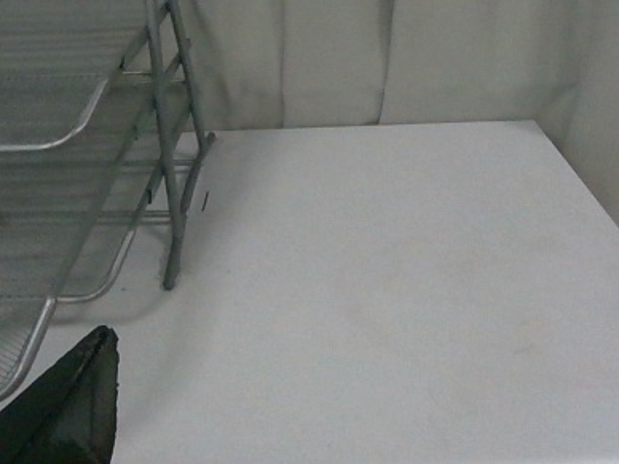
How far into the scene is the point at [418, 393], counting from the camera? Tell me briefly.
The depth is 0.432 meters.
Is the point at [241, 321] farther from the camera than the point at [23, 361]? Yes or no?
Yes
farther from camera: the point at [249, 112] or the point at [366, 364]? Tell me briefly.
The point at [249, 112] is further away.
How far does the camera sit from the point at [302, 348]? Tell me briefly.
Close to 0.468 meters.
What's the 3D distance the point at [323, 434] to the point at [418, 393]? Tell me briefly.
It comes to 0.072 meters.
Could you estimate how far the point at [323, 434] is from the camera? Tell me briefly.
Looks like 0.407 meters.
